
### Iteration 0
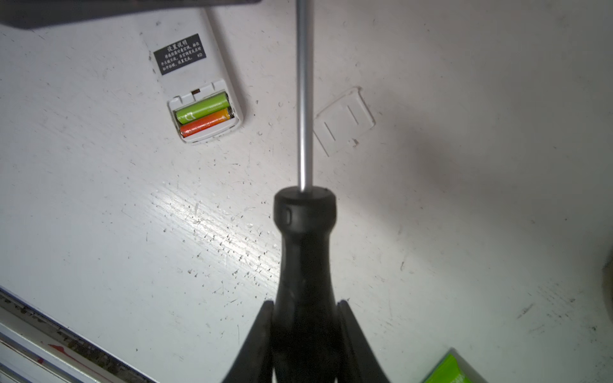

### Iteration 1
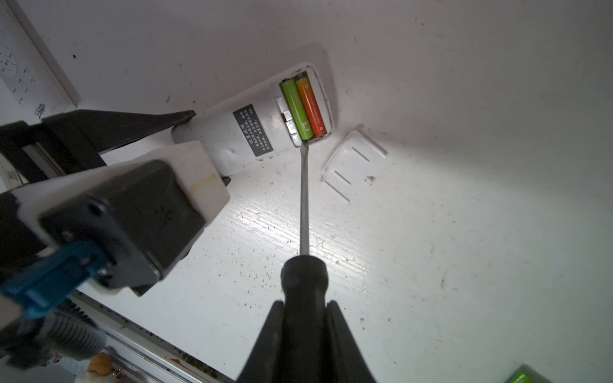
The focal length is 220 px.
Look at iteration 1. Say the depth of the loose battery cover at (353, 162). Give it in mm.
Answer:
approximately 176 mm
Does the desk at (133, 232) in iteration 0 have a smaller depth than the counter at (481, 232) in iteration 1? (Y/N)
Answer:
N
